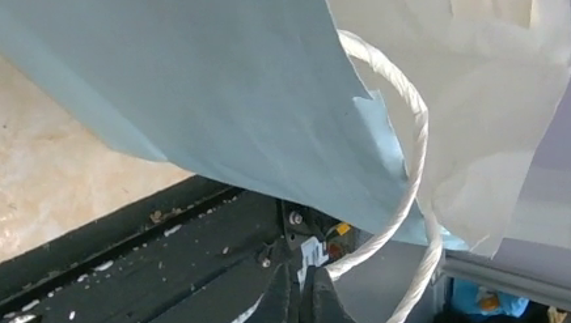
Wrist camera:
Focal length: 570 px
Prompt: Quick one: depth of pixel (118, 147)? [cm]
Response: 38.0 centimeters.

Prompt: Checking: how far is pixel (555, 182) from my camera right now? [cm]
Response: 45.1 centimeters.

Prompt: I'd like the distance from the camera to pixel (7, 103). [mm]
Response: 334 millimeters.

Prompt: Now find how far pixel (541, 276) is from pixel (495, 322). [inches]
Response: 5.9 inches.

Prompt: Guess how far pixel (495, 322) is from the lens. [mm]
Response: 912 millimeters.

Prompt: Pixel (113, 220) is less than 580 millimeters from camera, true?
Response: Yes.

